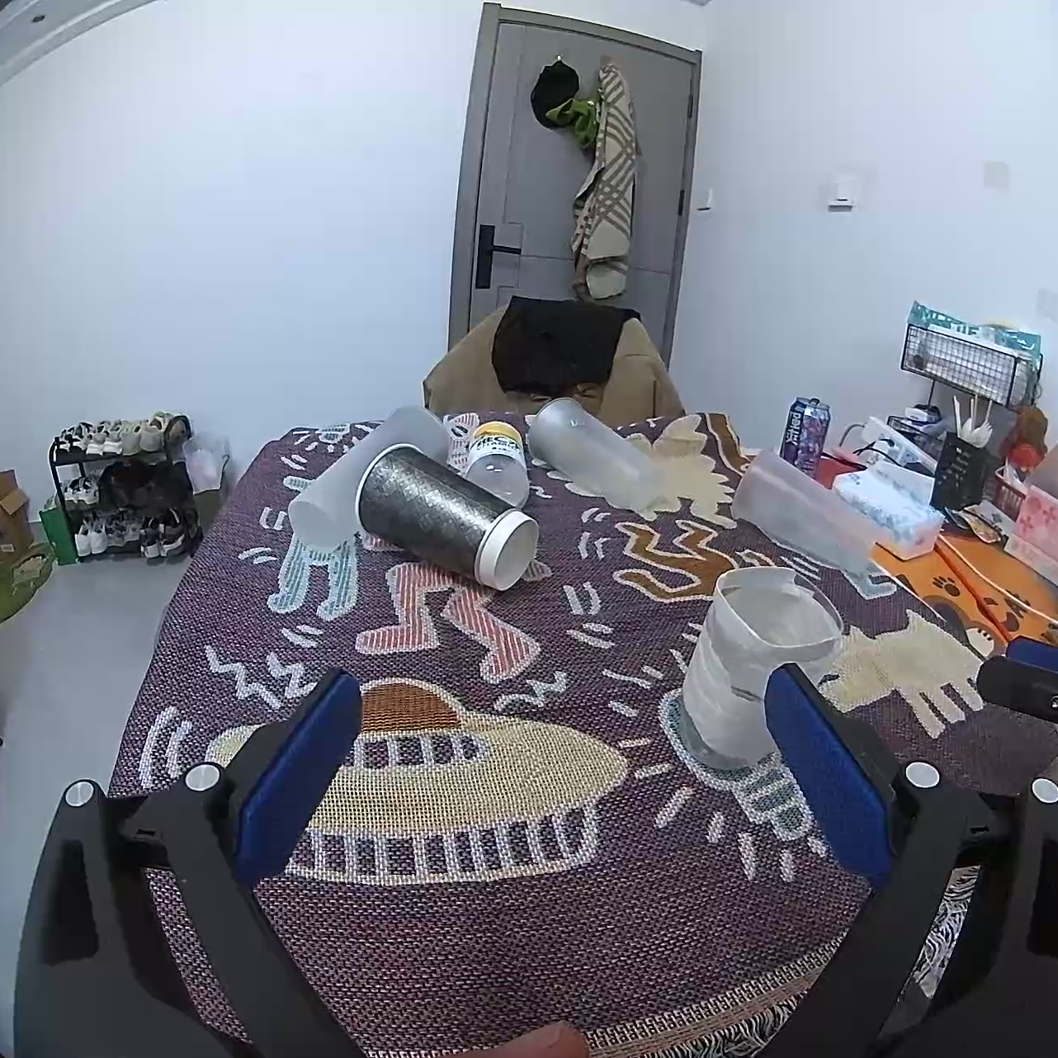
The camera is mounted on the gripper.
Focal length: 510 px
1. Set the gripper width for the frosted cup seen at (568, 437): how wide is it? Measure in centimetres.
7.3
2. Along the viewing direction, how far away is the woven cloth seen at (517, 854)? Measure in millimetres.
207
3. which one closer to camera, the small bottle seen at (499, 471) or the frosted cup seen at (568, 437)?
small bottle
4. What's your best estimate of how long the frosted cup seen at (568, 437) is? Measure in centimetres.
16.7
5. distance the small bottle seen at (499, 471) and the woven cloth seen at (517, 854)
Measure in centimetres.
35.0
